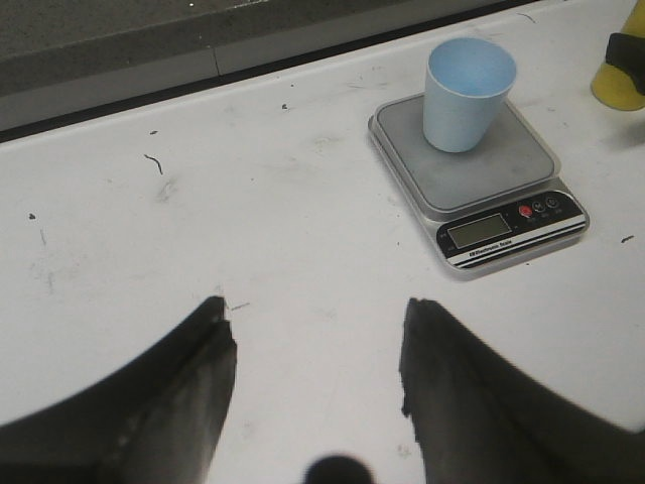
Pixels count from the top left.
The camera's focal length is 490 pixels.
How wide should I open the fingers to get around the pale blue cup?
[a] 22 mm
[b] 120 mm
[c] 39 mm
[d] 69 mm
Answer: d
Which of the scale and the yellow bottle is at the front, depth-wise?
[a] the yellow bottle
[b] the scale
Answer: b
